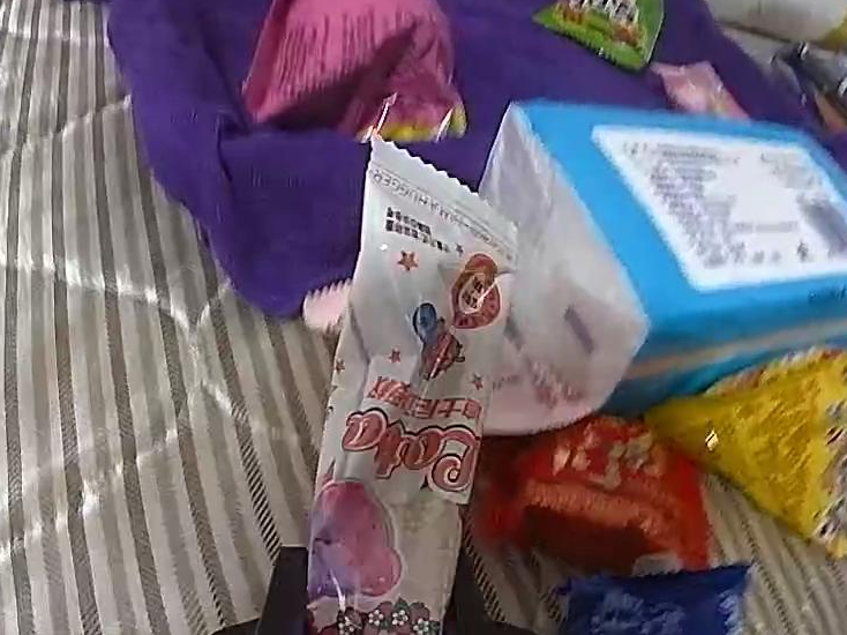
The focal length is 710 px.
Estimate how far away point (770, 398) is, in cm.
18.1
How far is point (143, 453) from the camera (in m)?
0.178
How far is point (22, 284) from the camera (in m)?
0.199
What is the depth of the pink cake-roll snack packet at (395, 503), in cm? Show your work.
True span ≈ 2.3 cm
Opposite edges: (315, 496), (462, 509)
Apparent span = √((462 - 315)² + (509 - 496)²) = 148 px
Depth = focal length × true span / apparent span = 710 × 2.3 / 148 = 11.0 cm
